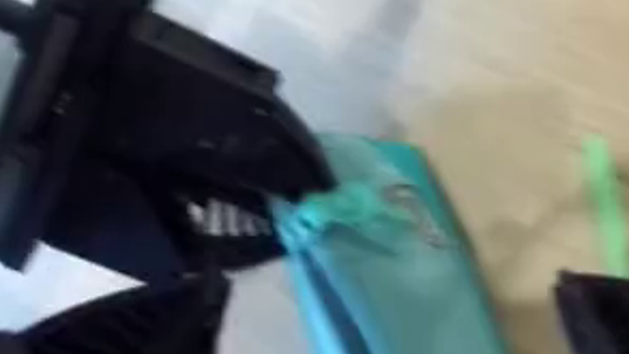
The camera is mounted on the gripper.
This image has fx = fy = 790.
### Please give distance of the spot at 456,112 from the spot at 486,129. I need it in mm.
About 17 mm, straight-line.

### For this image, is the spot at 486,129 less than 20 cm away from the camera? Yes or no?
No.

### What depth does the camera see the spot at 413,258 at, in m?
It's 0.320 m away.

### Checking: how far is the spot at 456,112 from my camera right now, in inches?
14.8 in from the camera.

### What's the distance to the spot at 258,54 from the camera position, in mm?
That's 415 mm.

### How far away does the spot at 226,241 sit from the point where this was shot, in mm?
Around 300 mm.

